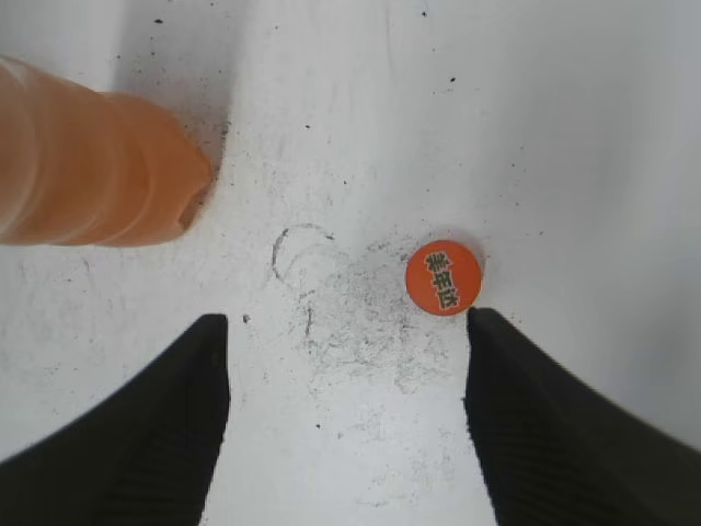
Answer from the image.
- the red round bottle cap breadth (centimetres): 2.8
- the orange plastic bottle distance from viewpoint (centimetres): 15.2
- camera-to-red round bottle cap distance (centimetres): 20.5
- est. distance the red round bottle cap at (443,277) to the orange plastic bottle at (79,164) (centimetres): 12.8
